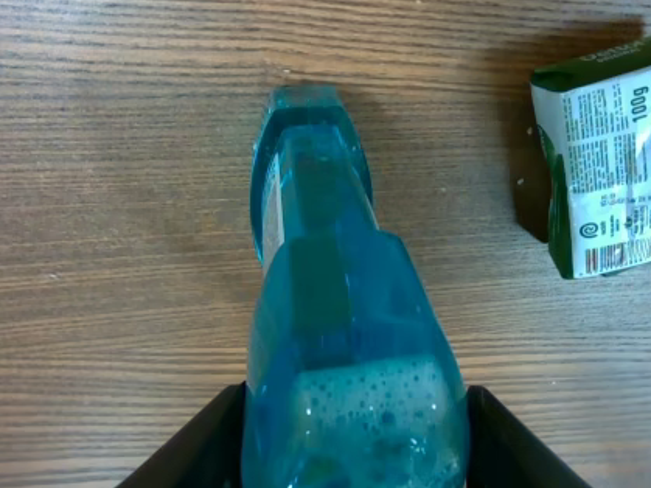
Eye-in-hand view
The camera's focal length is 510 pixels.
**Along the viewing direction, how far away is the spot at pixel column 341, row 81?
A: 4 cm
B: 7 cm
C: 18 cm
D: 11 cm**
C: 18 cm

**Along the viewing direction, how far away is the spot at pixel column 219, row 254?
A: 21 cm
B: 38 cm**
A: 21 cm

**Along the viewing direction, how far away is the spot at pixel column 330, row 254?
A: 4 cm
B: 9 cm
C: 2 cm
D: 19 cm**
B: 9 cm

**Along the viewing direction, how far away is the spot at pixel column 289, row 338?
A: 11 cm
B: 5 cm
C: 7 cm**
C: 7 cm

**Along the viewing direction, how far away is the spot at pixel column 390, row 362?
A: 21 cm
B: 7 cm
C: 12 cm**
B: 7 cm

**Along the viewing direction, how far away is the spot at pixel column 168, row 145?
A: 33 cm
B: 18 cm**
B: 18 cm

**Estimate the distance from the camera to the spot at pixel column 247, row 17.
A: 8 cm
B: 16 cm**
B: 16 cm

